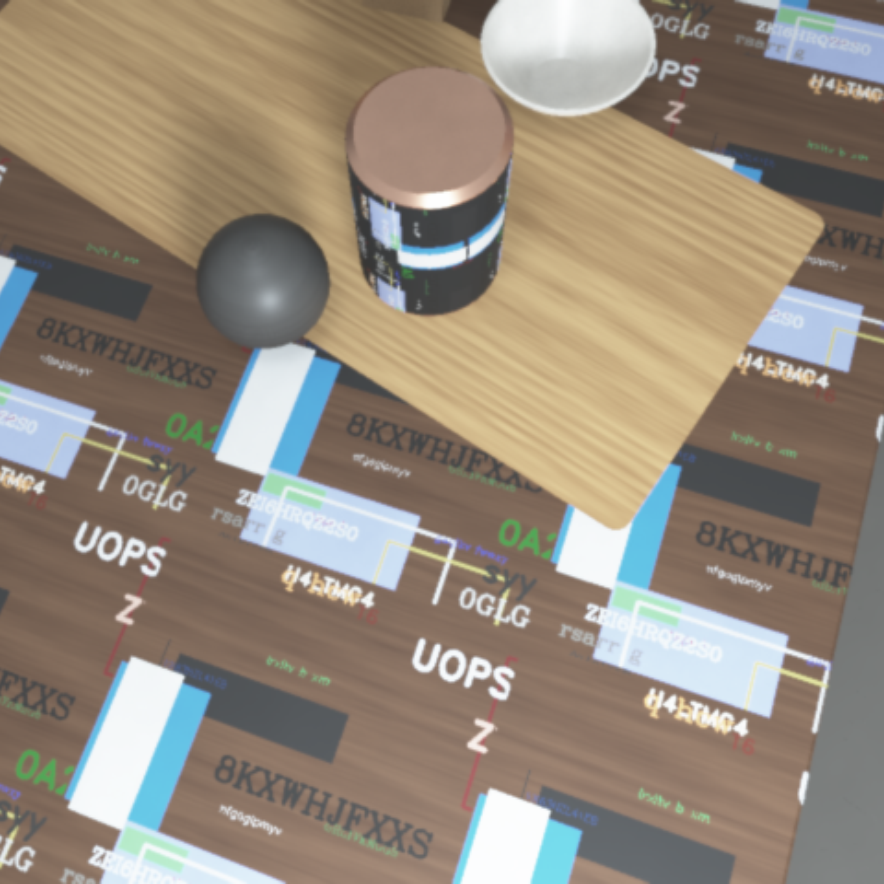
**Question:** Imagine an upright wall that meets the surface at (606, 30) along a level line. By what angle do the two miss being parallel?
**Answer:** 39 degrees.

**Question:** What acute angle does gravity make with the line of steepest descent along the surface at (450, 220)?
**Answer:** 0 degrees.

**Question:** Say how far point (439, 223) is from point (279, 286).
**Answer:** 83 millimeters.

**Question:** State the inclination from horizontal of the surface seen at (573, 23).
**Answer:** 50 degrees.

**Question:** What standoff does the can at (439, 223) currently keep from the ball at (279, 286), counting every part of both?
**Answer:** 18 millimeters.

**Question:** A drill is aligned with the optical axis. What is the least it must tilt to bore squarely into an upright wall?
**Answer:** 70 degrees.

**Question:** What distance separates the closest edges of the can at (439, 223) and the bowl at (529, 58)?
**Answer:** 47 millimeters.

